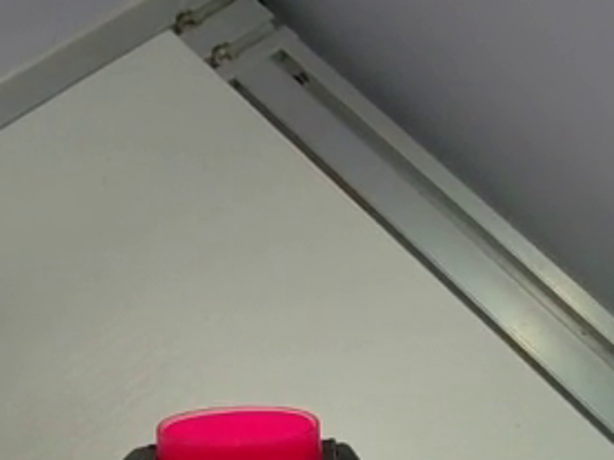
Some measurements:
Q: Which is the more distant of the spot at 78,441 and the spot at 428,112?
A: The spot at 428,112.
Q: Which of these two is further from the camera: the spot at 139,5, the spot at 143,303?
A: The spot at 139,5.
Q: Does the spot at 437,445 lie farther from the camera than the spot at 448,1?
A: No.
